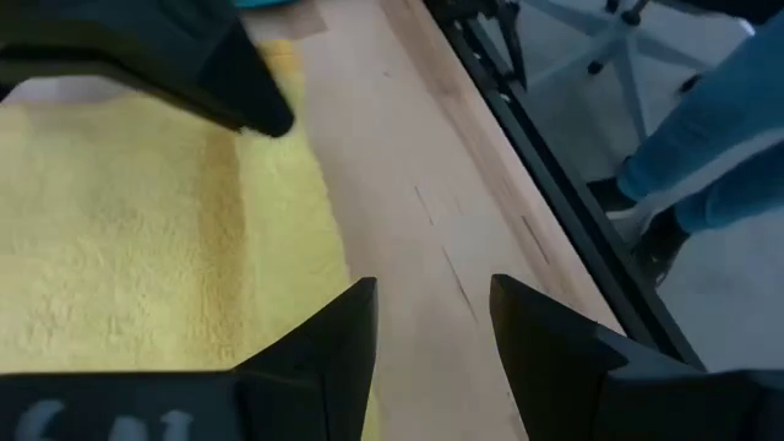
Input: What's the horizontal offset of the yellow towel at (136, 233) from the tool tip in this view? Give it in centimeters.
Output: 11.6 cm left
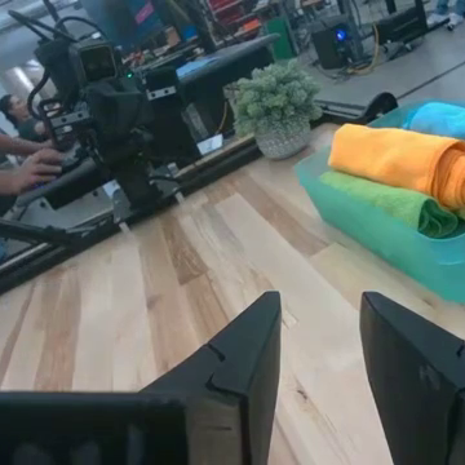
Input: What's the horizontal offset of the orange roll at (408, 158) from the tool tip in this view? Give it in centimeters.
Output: 10.5 cm right
